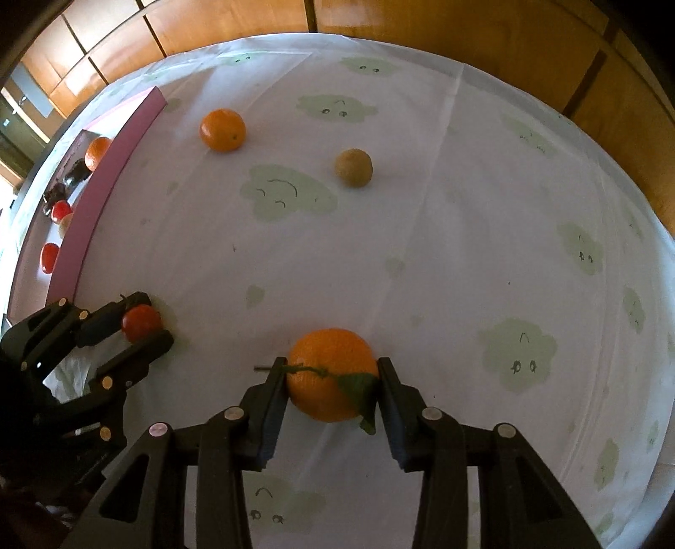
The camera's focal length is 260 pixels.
What depth does the camera see the green leaf seen at 360,387 at?
It's roughly 9.0 centimeters from the lens.

What depth does the camera see the spot at 205,414 at?
It's roughly 12.0 centimeters from the lens.

What depth does the camera see the spot at 549,313 at?
It's roughly 12.3 centimeters from the lens.

What depth does the camera see the spot at 523,381 at?
It's roughly 11.5 centimeters from the lens.

What depth does the camera see the spot at 260,441 at?
It's roughly 6.7 centimeters from the lens.

What depth does the camera see the spot at 126,420 at?
It's roughly 11.8 centimeters from the lens.

